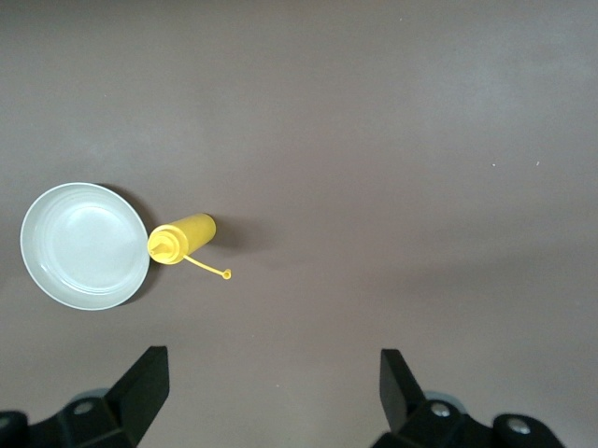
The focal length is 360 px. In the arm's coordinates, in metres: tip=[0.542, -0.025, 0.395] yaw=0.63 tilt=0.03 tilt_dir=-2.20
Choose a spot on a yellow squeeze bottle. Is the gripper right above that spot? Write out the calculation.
Yellow squeeze bottle: pixel (173, 242)
Where the gripper would land: (300, 231)
Offset right in the picture ≈ -0.143 m
Offset up in the picture ≈ 0.010 m (measured parallel to the ground, though from here the point appears below the landing spot)
Picture right, in the arm's axes = (cos(yaw), sin(yaw)) = (cos(0.63), sin(0.63)) = (0.808, 0.589)
Picture up, in the arm's axes = (-sin(yaw), cos(yaw)) = (-0.589, 0.808)
Move = offset right × picture right + offset up × picture up = -0.143 × (0.808, 0.589) + 0.010 × (-0.589, 0.808) = (-0.121, -0.076) m
Goal = tip + move = (0.542, -0.025) + (-0.121, -0.076) = (0.421, -0.101) m
Distance to move = √((-0.121)² + (-0.076)²) = 0.143 m
Lined up (within 0.02 m)? 0.143 ≥ 0.02, so no
